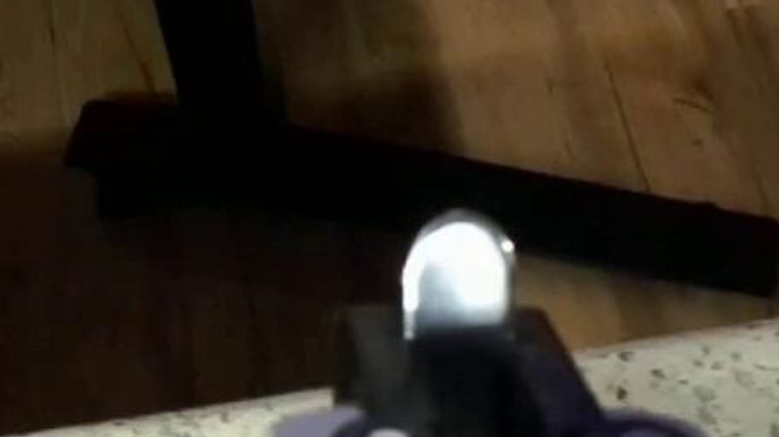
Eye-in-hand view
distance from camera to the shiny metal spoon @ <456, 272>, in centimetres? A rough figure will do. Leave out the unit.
16

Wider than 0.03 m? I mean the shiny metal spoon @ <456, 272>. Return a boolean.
false

